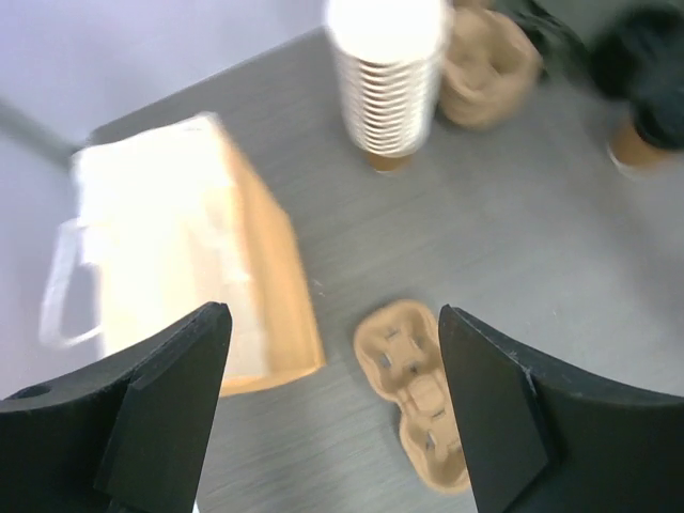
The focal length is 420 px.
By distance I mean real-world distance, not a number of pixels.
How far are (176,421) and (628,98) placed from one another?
67.4 centimetres

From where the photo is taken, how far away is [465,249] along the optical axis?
1.811 feet

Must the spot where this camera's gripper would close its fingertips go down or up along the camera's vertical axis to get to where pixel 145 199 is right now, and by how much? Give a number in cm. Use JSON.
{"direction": "up", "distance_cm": 6.4}

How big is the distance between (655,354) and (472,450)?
51.8cm

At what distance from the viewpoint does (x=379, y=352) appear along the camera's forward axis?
531mm

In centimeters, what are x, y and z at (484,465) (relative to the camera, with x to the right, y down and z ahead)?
(3.5, 5.1, 10.3)

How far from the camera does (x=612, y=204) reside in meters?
0.542

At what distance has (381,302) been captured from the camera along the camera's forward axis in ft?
1.803

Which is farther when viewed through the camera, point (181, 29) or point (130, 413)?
point (181, 29)

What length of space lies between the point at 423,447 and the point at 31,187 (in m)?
0.617

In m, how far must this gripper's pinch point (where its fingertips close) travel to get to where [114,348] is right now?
0.220

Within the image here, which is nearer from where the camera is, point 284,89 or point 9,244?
point 9,244

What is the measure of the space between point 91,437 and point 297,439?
19.73 inches

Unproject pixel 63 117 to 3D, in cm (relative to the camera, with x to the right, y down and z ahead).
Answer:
(-41.3, -20.9, 61.3)

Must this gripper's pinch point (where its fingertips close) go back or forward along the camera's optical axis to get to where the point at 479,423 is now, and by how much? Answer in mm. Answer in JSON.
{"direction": "back", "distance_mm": 42}

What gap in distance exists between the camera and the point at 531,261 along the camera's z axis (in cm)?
53.8

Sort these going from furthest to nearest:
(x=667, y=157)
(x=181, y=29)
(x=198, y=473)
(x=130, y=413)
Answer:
(x=181, y=29) → (x=667, y=157) → (x=198, y=473) → (x=130, y=413)

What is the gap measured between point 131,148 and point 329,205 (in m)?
0.295

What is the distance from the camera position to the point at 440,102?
0.538 metres

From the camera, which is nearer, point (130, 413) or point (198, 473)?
point (130, 413)

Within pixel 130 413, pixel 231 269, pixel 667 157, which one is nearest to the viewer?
pixel 130 413

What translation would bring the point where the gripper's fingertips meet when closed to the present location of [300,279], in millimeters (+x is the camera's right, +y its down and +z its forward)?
(-50, 8, 384)

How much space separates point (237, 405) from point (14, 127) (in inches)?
19.16

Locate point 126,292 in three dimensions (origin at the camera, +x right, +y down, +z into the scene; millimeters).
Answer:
(-159, 25, 306)

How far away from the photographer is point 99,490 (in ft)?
0.230

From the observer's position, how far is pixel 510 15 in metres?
0.576

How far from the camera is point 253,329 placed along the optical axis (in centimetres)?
28.8
